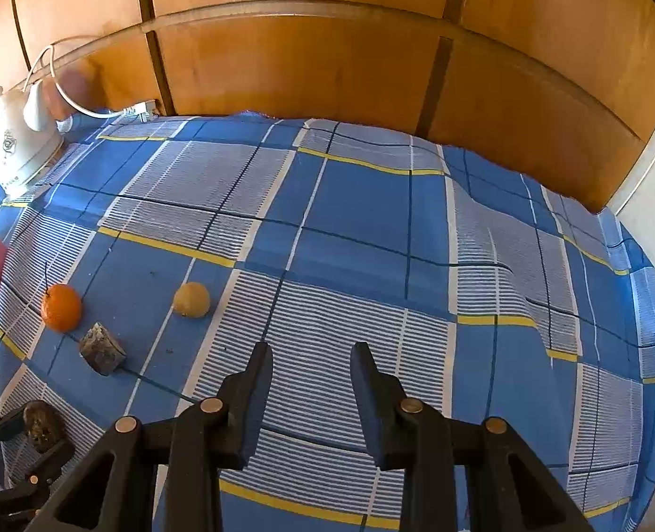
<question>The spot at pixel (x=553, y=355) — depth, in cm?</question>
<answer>19.8 cm.</answer>
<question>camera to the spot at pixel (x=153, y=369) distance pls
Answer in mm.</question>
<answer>169 mm.</answer>
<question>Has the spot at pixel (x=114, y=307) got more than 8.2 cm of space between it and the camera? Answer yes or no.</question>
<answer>Yes.</answer>
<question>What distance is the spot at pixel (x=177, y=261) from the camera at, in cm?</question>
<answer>21.9 cm.</answer>
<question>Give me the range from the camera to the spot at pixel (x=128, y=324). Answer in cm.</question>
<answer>18.4 cm.</answer>
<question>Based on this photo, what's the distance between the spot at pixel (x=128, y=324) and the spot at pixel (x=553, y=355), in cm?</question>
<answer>36.8 cm.</answer>
